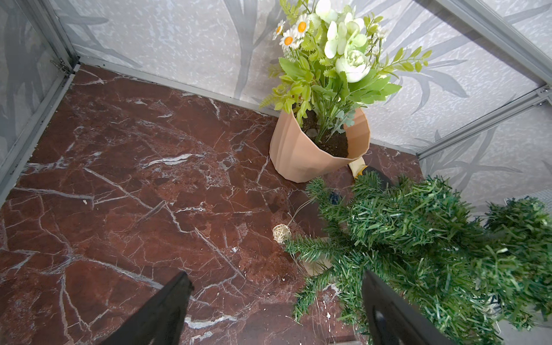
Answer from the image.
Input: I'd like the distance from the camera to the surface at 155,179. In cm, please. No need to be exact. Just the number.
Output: 40
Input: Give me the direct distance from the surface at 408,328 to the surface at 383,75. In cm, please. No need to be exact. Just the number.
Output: 34
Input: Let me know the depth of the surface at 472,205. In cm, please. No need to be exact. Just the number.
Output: 68
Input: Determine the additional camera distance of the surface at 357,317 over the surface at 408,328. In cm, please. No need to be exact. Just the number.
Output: 19
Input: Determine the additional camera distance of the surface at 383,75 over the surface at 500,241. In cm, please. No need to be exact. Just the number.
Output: 13
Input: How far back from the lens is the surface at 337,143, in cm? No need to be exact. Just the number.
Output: 47
